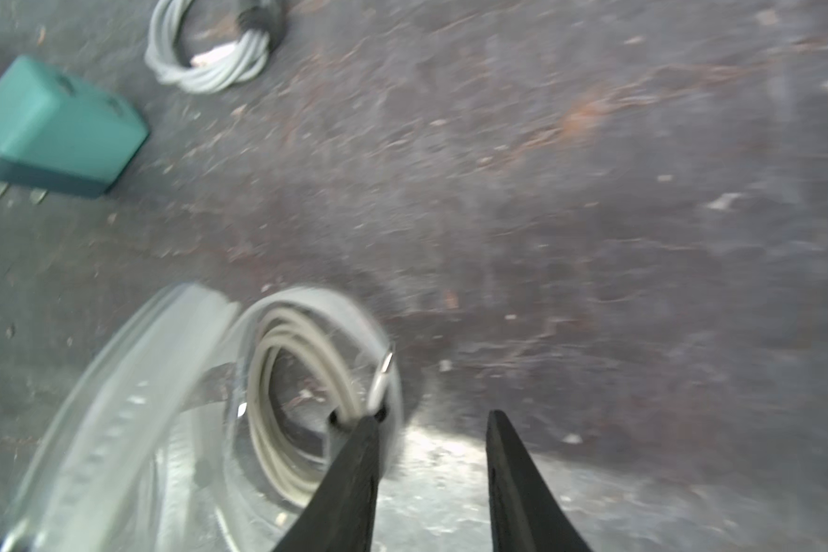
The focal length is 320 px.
required lateral move for the teal cube charger near (64,133): left
camera depth of the teal cube charger near (64,133): 13cm
the teal cube charger near (64,133) vertical misalignment, end effector frame: up: 7cm
